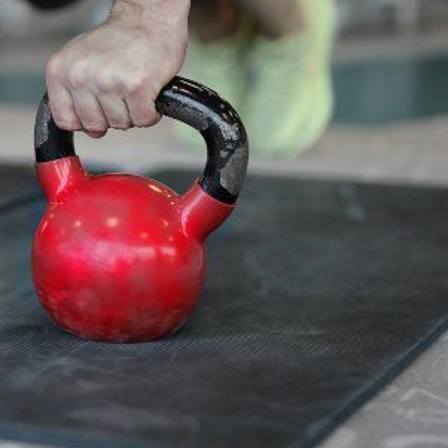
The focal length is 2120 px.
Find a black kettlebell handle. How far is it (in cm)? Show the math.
Position in the image: (182, 110)
Opposite edges: (36, 124), (246, 140)
Span in the image = sqrt((246 - 36)^2 + (140 - 124)^2) = 211 px
True span ≈ 17.9 cm
Distance = focal length * true span / span in the image = 2120 * 17.9 / 211 = 179.8 cm
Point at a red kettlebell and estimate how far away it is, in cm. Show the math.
Position in the image: (133, 226)
Opposite edges: (64, 328), (219, 98)
Span in the image = sqrt((219 - 64)^2 + (328 - 98)^2) = 277 px
True span ≈ 23.6 cm
Distance = focal length * true span / span in the image = 2120 * 23.6 / 277 = 180.6 cm
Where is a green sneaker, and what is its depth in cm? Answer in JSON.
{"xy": [293, 79], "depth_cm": 286.4}
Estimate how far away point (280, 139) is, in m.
2.900
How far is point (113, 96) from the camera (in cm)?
176.4
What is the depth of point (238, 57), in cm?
285.2
